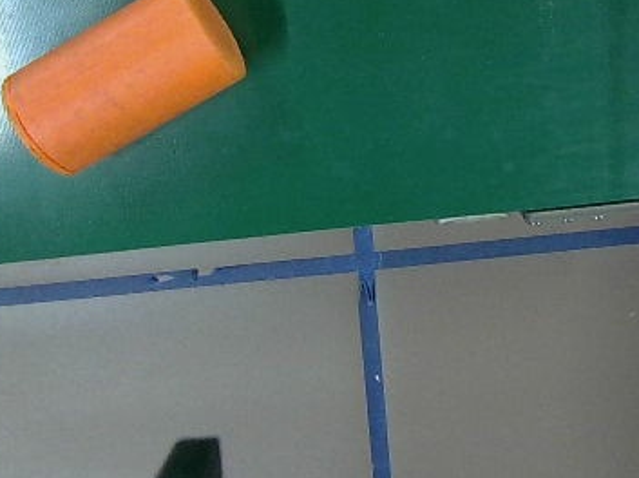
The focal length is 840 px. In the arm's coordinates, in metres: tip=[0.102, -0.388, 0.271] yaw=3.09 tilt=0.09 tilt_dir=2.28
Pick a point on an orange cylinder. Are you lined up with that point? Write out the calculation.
Orange cylinder: at (160, 57)
Going straight down, the gripper lands at: (409, 198)
Gap right in the picture ≈ -0.096 m
Gap up in the picture ≈ 0.066 m
Picture right, in the arm's axes = (cos(yaw), sin(yaw)) = (cos(3.09), sin(3.09)) = (-0.999, 0.052)
Picture up, in the arm's axes = (-sin(yaw), cos(yaw)) = (-0.052, -0.999)
Move = gap right × picture right + gap up × picture up = -0.096 × (-0.999, 0.052) + 0.066 × (-0.052, -0.999) = (0.092, -0.071) m
Target = tip + move = (0.102, -0.388) + (0.092, -0.071) = (0.194, -0.459) m
Distance to move = √(0.092² + (-0.071)²) = 0.116 m
Lined up (within 0.02 m)? 0.116 ≥ 0.02, so no
